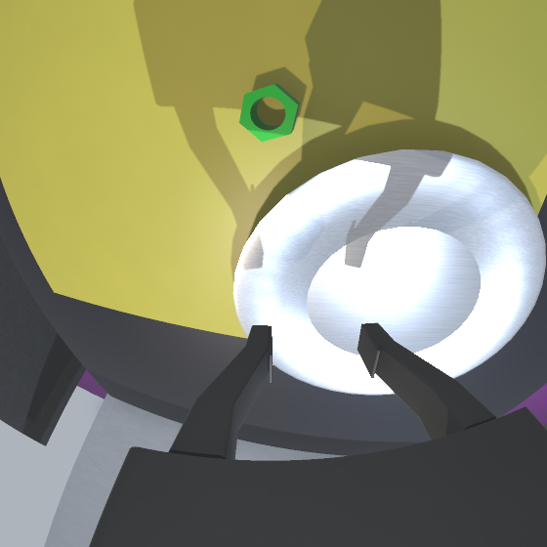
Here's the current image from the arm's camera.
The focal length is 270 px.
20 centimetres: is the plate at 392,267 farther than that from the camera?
No
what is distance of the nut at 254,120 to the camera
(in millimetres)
About 118 millimetres
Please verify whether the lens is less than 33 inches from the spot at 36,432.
Yes
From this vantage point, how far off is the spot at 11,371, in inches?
About 13.8 inches
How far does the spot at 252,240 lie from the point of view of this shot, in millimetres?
About 153 millimetres
